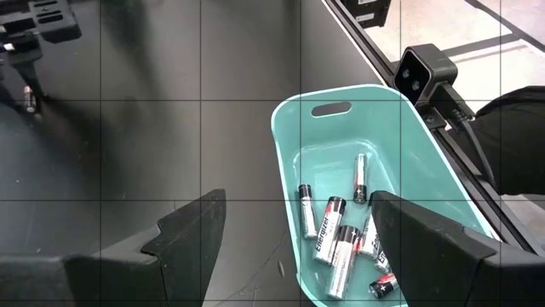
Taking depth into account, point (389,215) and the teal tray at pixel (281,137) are one hundred forty-four millimetres apart.
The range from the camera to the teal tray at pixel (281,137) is two hundred twenty-seven millimetres.
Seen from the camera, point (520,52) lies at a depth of one thousand six hundred ten millimetres.
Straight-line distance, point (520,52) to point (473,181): one thousand nine hundred eighty-two millimetres.
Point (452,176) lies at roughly one hundred seventy-three millimetres from the camera.
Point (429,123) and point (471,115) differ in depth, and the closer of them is point (471,115).
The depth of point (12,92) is three hundred twenty-four millimetres.
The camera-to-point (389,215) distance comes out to ninety-two millimetres.
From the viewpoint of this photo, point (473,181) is two hundred thirty-four millimetres away.
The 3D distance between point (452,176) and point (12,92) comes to four hundred fifty-nine millimetres.
